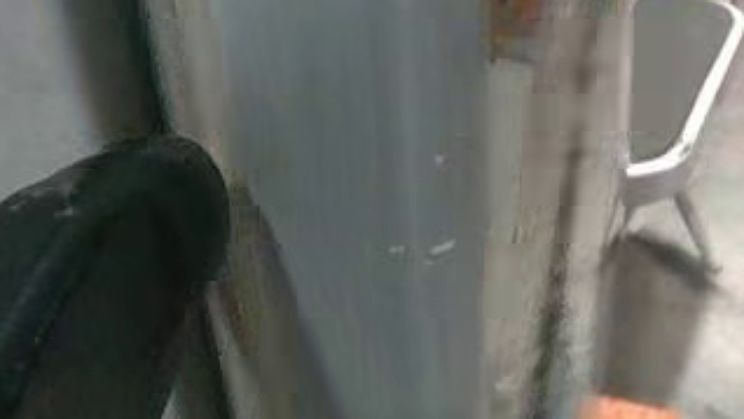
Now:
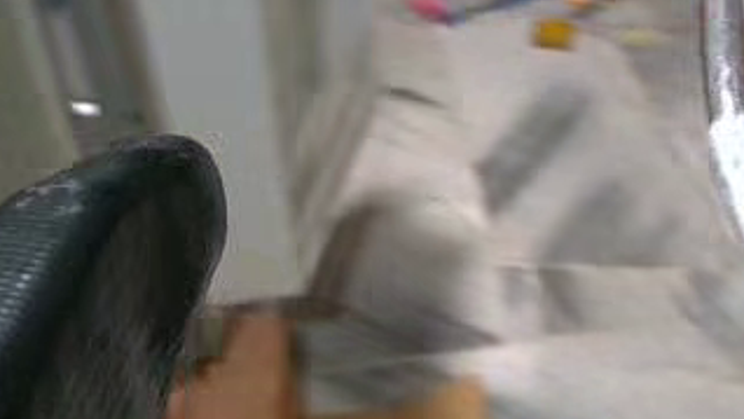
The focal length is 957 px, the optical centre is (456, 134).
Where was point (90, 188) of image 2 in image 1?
on the gripper
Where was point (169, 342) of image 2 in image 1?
on the gripper
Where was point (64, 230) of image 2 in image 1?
on the gripper
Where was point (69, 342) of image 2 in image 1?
on the gripper
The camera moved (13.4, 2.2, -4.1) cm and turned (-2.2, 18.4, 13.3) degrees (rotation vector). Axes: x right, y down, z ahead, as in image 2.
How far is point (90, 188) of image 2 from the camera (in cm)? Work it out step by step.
Match in image 1: it moves with the camera, so can't triangulate
Estimated depth: about 7.8 cm
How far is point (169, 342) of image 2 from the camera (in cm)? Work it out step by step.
Match in image 1: it moves with the camera, so can't triangulate
Estimated depth: about 8.8 cm
